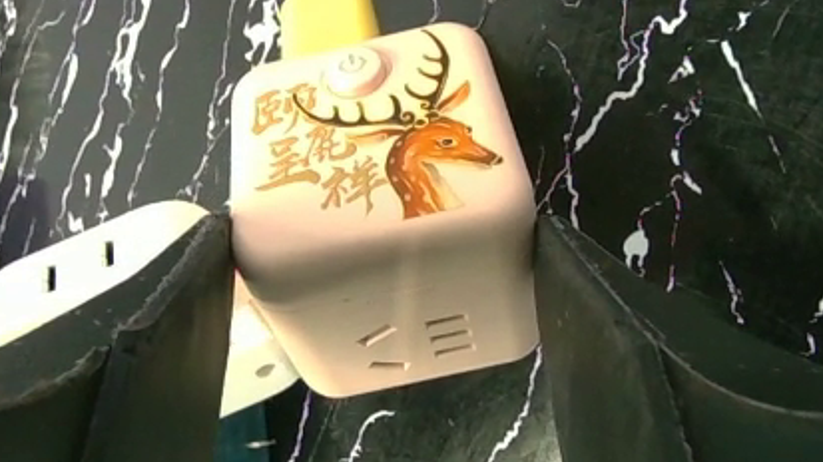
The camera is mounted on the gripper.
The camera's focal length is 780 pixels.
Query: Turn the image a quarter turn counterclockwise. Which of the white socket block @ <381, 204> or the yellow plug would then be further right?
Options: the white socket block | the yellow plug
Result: the white socket block
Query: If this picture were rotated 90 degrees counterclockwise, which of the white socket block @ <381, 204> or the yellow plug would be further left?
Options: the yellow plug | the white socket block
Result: the yellow plug
